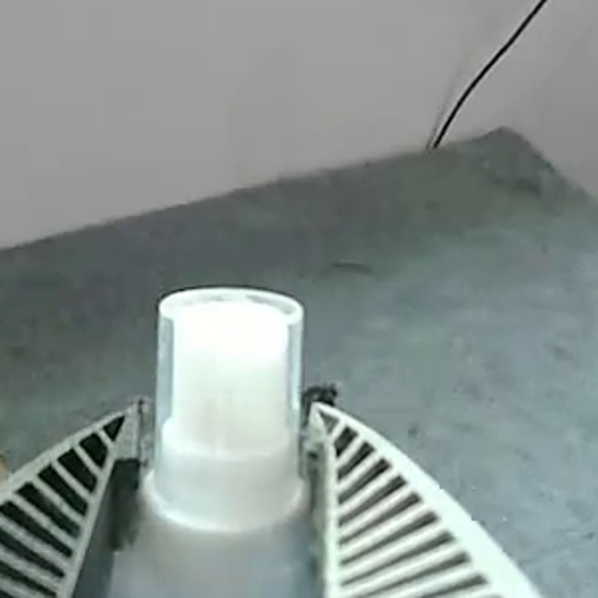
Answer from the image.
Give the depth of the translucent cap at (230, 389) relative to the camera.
11.9 cm
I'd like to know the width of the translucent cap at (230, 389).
2.0 cm
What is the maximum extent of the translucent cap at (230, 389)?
3.4 cm
